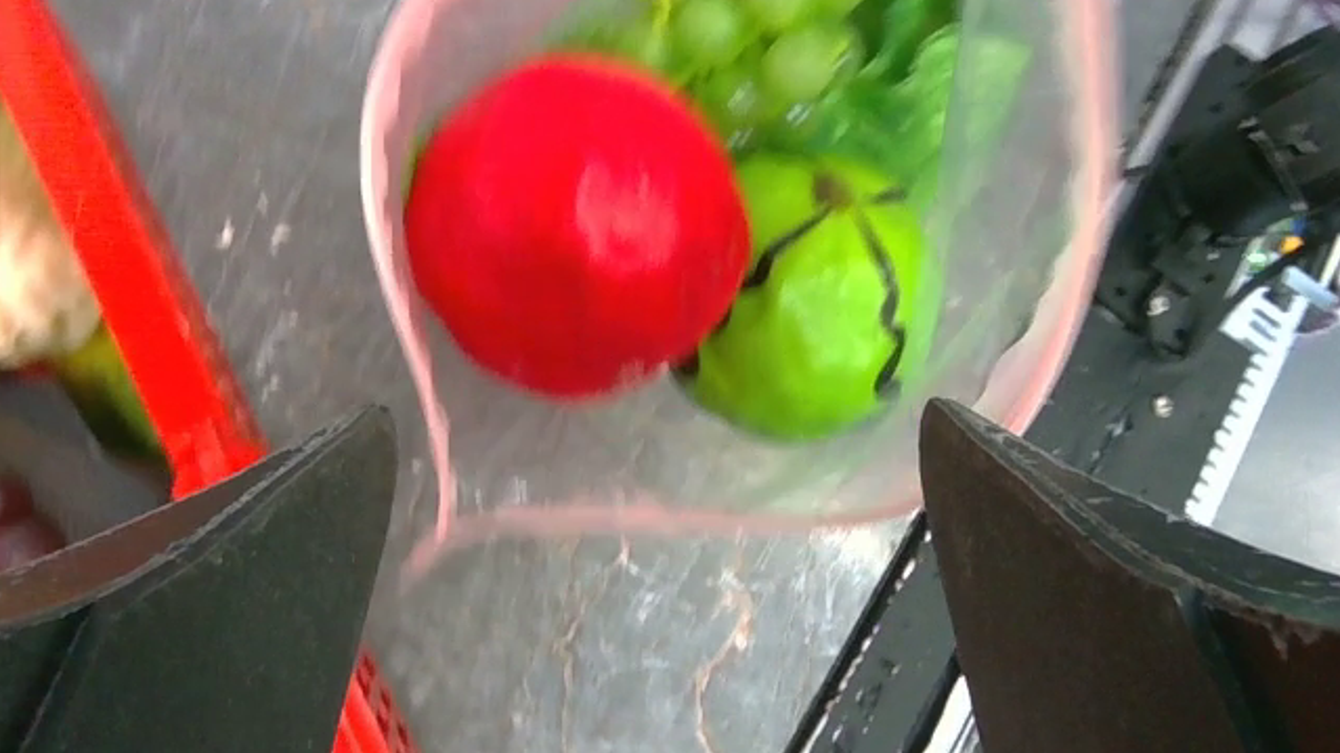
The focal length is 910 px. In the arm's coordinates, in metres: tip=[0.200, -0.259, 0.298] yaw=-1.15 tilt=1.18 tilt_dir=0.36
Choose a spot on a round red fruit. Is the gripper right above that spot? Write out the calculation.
Round red fruit: at (577, 219)
Where the gripper would land: (575, 526)
Offset right in the picture: about -0.013 m
Offset up in the picture: about 0.041 m
Picture right, in the arm's axes = (cos(yaw), sin(yaw)) = (cos(-1.15), sin(-1.15)) = (0.408, -0.913)
Picture up, in the arm's axes = (-sin(yaw), cos(yaw)) = (0.913, 0.408)
Move = offset right * picture right + offset up * picture up = -0.013 * (0.408, -0.913) + 0.041 * (0.913, 0.408) = (0.032, 0.029) m
Goal = tip + move = (0.200, -0.259) + (0.032, 0.029) = (0.232, -0.230) m
Length of the move = sqrt(0.032^2 + 0.029^2) = 0.043 m
Lined up (within 0.02 m)? 0.043 >= 0.02, so no
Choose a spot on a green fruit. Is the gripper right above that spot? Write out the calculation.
Green fruit: at (812, 305)
Where the gripper would land: (575, 526)
Offset right in the picture: about 0.044 m
Offset up in the picture: about 0.038 m
Picture right, in the arm's axes = (cos(yaw), sin(yaw)) = (cos(-1.15), sin(-1.15)) = (0.408, -0.913)
Picture up, in the arm's axes = (-sin(yaw), cos(yaw)) = (0.913, 0.408)
Move = offset right * picture right + offset up * picture up = 0.044 * (0.408, -0.913) + 0.038 * (0.913, 0.408) = (0.053, -0.025) m
Goal = tip + move = (0.200, -0.259) + (0.053, -0.025) = (0.253, -0.284) m
Length of the move = sqrt(0.053^2 + (-0.025)^2) = 0.059 m
Lined up (within 0.02 m)? 0.059 >= 0.02, so no
